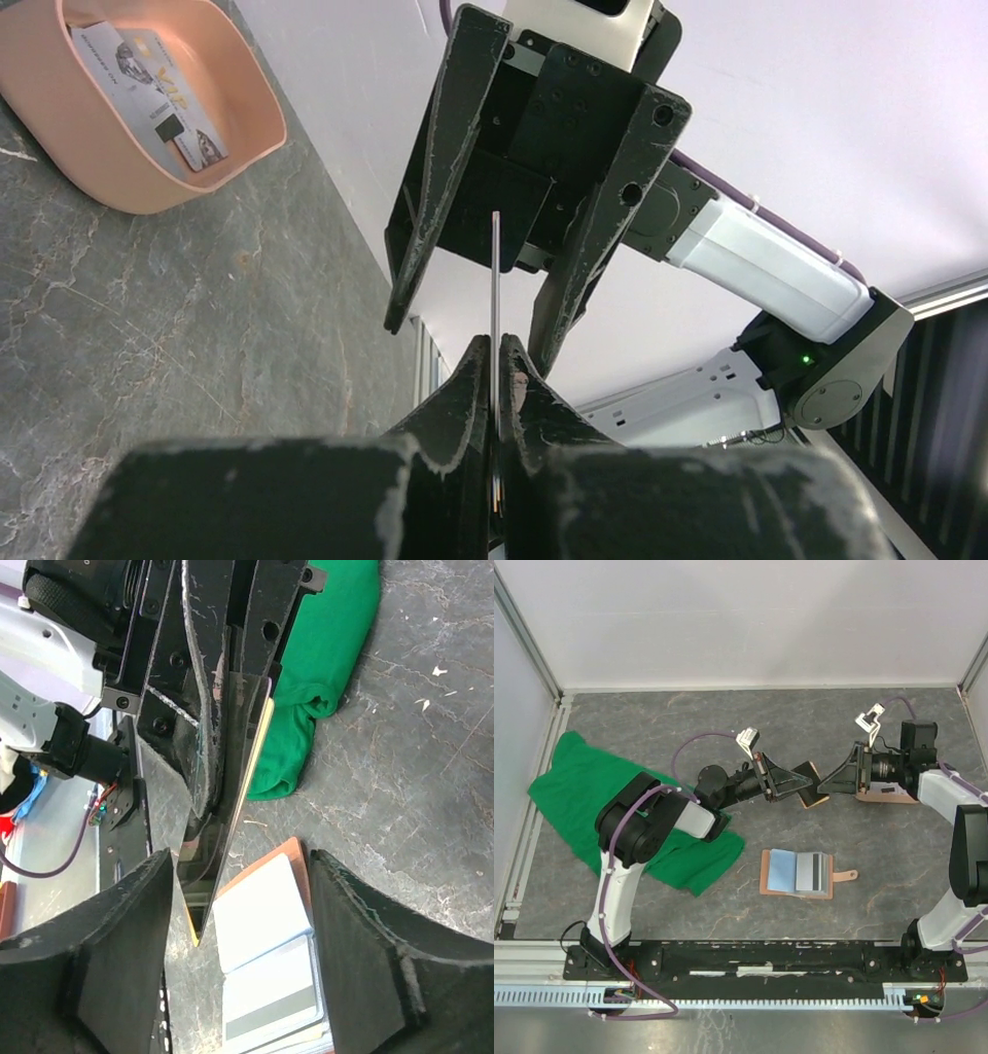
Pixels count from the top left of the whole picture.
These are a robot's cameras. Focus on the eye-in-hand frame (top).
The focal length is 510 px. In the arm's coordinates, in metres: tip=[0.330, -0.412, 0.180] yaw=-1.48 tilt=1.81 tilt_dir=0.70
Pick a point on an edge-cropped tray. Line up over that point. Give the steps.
Edge-cropped tray: pixel (128, 192)
Spot straight below the gripper: (20, 536)
Offset right in the picture ≈ -0.103 m (measured parallel to the ground, though from here the point appears right of the landing spot)
Offset up in the picture ≈ 0.095 m
Picture right, in the arm's axes = (cos(yaw), sin(yaw)) = (cos(-1.48), sin(-1.48)) = (0.091, -0.996)
Picture up, in the arm's axes = (-sin(yaw), cos(yaw)) = (0.996, 0.091)
Move = offset right * picture right + offset up * picture up = -0.103 * (0.091, -0.996) + 0.095 * (0.996, 0.091) = (0.085, 0.111) m
New position = tip + move = (0.330, -0.412) + (0.085, 0.111) = (0.415, -0.301) m
Distance to move = sqrt(0.085^2 + 0.111^2) = 0.140 m
Already lined up (within 0.02 m)? 0.140 >= 0.02, so no
